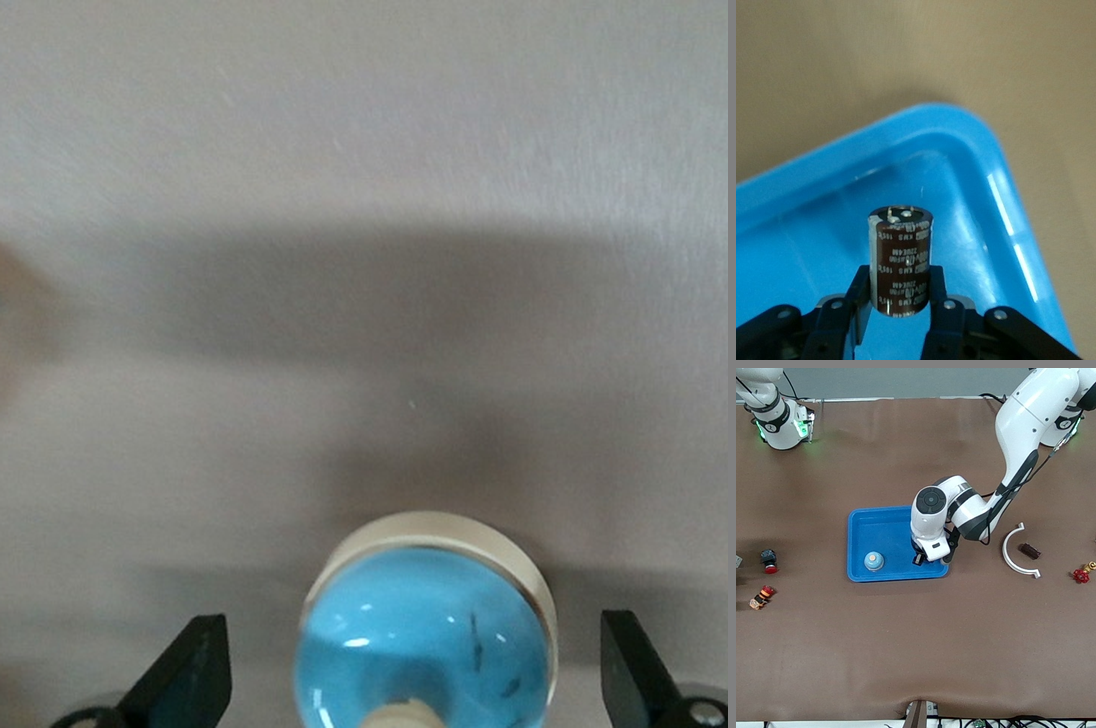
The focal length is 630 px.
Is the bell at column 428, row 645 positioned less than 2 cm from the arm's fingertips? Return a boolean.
false
